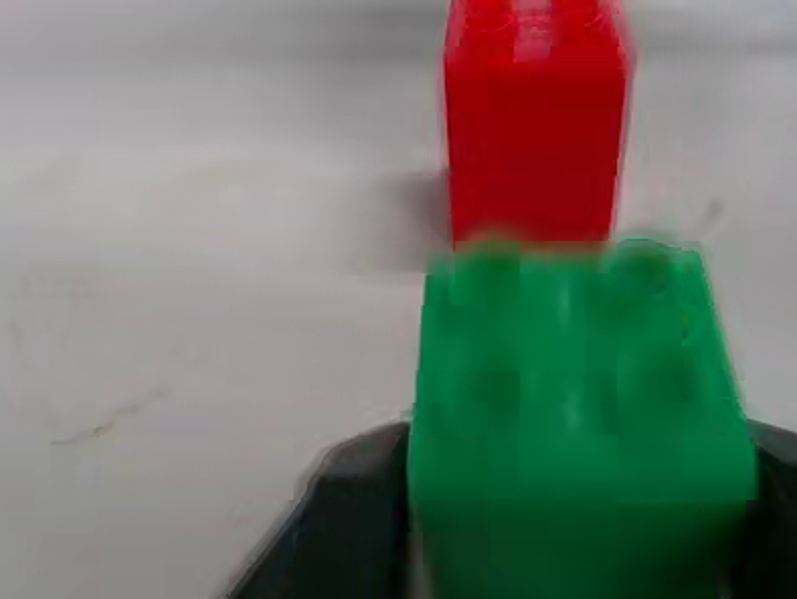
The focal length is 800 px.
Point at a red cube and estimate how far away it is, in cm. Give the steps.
Position in the image: (537, 108)
Edges: (444, 108), (628, 106)
Span in the image = sqrt((628 - 444)**2 + (108 - 106)**2) = 184 px
Real span ~ 3.0 cm
Depth = focal length * real span / span in the image = 800 * 3.0 / 184 = 13.0 cm
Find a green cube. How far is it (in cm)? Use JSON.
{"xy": [573, 452], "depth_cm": 7.5}
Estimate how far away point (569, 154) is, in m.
0.136
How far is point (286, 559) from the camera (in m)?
0.069
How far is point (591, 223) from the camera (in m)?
0.145
